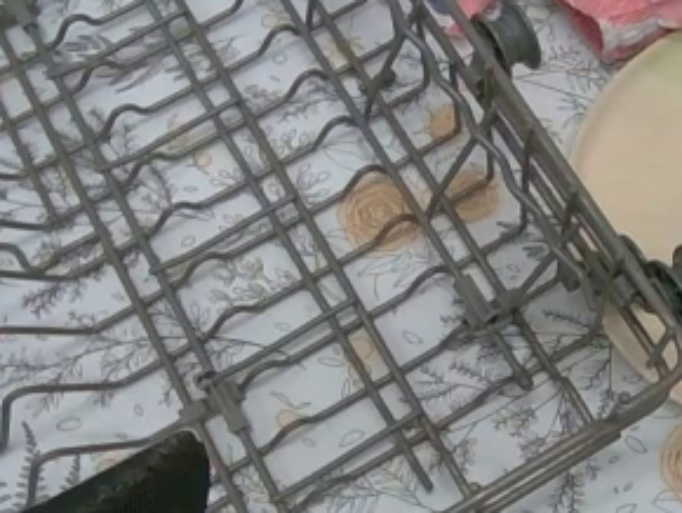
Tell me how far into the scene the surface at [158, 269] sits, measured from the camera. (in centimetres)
42.2 cm.

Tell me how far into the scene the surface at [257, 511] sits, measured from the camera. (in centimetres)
38.5 cm.

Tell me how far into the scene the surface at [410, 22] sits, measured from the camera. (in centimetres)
41.8 cm.

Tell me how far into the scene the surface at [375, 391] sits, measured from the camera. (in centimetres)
38.6 cm.

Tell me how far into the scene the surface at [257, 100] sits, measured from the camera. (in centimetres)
46.0 cm.

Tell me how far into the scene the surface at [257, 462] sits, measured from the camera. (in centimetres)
38.5 cm.

